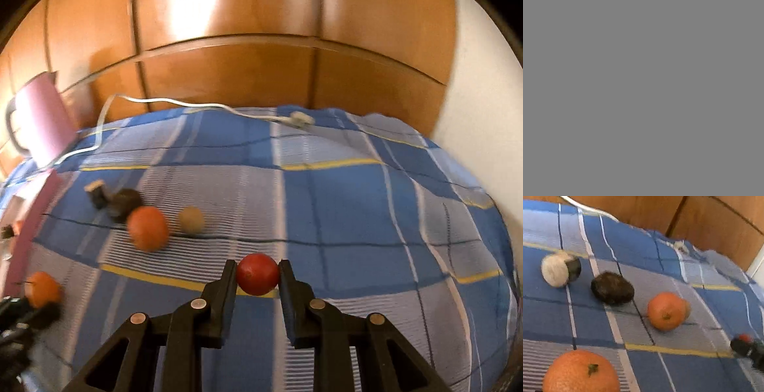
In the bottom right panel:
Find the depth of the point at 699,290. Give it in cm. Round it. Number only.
39
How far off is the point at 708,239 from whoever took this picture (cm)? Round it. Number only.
65
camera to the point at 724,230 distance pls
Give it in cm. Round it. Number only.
65
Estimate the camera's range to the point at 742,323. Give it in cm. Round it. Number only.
38
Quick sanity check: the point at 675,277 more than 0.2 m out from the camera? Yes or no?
yes
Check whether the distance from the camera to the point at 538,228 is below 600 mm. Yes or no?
yes
